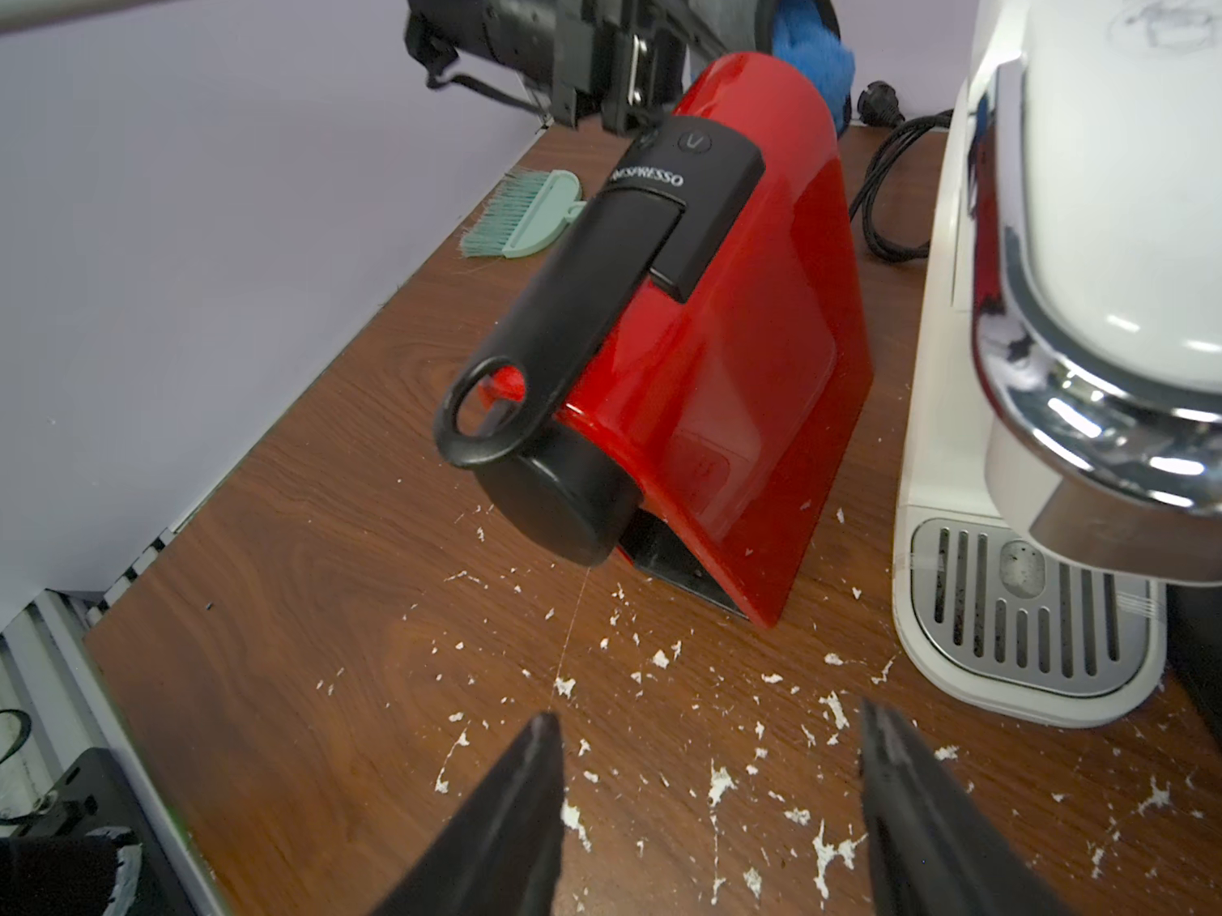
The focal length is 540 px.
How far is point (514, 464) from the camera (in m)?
0.166
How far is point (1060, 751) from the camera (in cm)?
24.9
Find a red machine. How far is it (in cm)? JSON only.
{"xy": [677, 394], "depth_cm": 18.5}
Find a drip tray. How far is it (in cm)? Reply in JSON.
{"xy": [1033, 620], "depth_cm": 25.5}
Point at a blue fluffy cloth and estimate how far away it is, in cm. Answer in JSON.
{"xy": [806, 43], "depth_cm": 27.6}
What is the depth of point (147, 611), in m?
0.469
